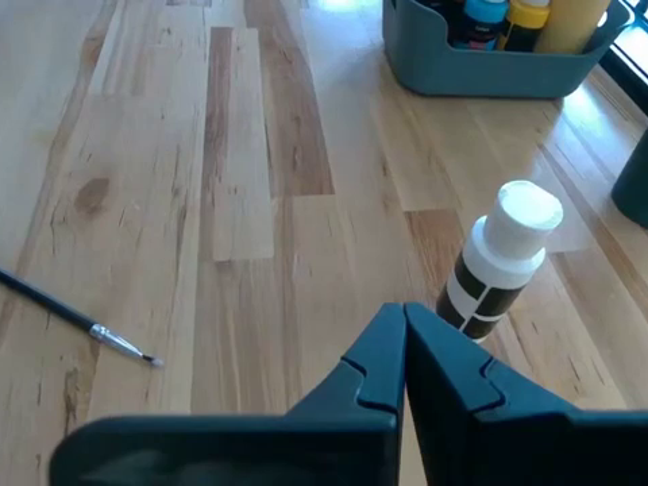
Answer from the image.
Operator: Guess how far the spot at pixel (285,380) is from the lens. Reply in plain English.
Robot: Along the camera's viewing axis, the spot at pixel (285,380) is 22.1 cm out.
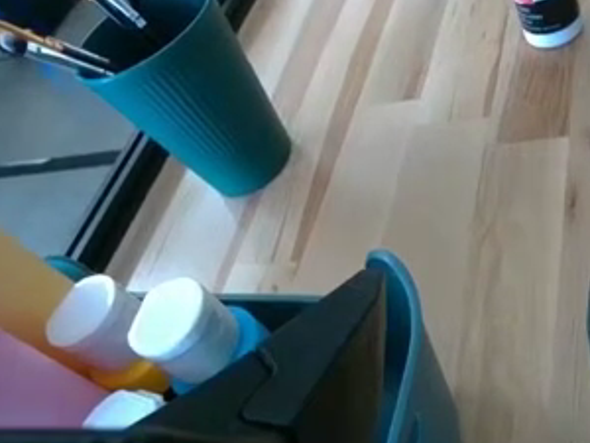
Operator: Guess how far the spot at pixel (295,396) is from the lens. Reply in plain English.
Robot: Along the camera's viewing axis, the spot at pixel (295,396) is 6.6 cm out.
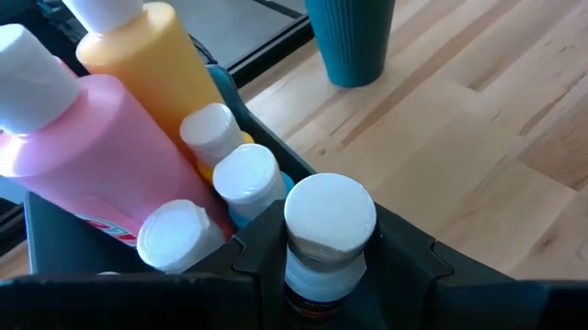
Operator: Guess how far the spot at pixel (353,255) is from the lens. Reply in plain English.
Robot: Along the camera's viewing axis, the spot at pixel (353,255) is 8.2 cm out.
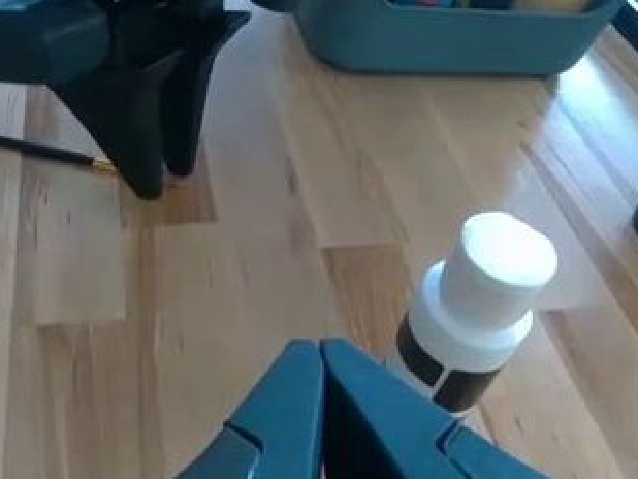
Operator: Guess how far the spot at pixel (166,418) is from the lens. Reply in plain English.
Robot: Along the camera's viewing axis, the spot at pixel (166,418) is 23.7 cm out.
